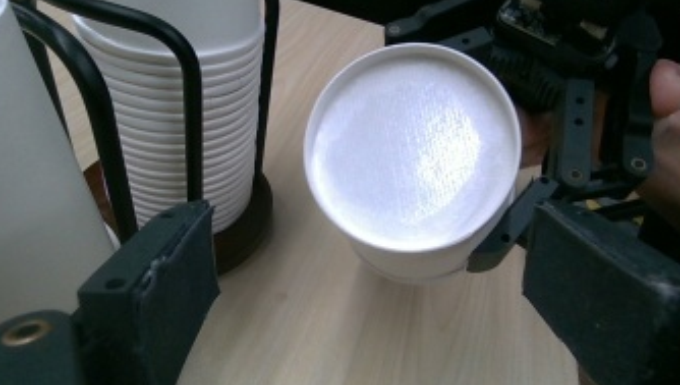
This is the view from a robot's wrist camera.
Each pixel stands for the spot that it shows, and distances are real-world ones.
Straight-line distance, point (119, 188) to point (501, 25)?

16.2 cm

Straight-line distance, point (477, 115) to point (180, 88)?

10.9 cm

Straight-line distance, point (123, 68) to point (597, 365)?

16.5 cm

